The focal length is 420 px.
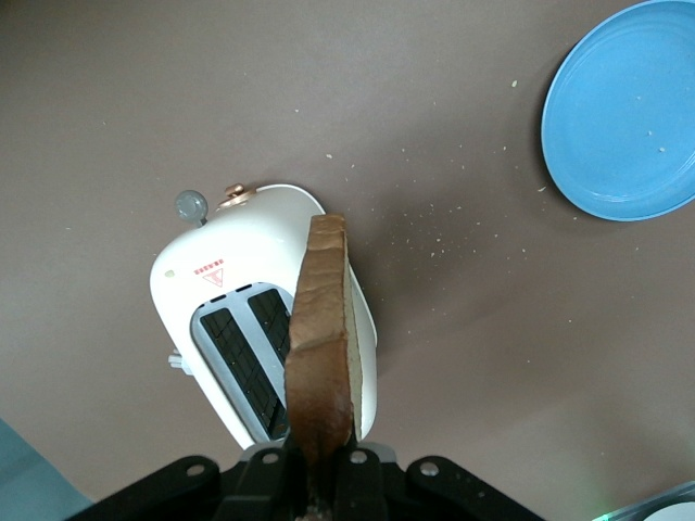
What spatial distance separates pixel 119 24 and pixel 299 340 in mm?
423

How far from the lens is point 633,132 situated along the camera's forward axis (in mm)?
421

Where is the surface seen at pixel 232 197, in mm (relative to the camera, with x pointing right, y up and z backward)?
(-116, 67, -411)

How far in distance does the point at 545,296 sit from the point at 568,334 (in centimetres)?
6.0

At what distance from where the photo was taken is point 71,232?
470 millimetres

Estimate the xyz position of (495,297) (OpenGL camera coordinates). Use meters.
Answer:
(0.167, -0.038, -0.485)

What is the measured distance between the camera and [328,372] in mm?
127

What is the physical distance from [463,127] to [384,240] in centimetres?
14.2

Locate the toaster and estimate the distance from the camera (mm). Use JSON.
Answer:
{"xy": [217, 294], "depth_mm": 312}

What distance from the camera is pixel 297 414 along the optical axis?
125 mm

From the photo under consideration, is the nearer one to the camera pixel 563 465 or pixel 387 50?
pixel 387 50

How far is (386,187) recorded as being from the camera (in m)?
0.45

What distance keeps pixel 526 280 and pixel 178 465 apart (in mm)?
442

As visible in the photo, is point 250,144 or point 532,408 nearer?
point 250,144

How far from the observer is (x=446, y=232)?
0.46 metres

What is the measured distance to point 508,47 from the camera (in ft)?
1.33

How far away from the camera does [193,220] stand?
12.26 inches
